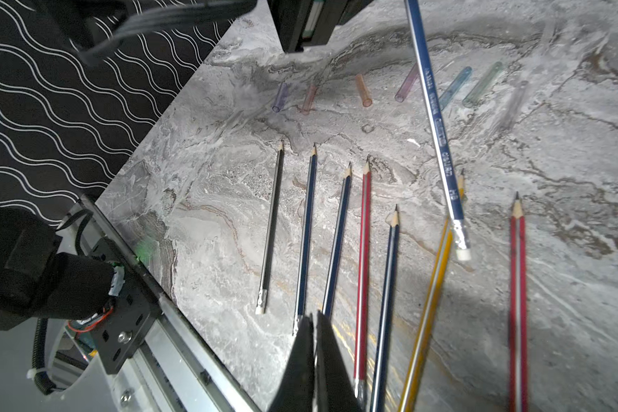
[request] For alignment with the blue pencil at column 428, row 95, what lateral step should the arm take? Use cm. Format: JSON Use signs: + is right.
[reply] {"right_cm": 5.6}
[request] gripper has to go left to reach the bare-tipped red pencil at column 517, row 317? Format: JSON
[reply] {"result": false}
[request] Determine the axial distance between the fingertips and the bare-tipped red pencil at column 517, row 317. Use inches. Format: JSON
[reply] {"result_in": 1.4}
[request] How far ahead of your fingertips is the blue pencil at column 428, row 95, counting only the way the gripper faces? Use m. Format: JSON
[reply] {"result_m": 0.070}
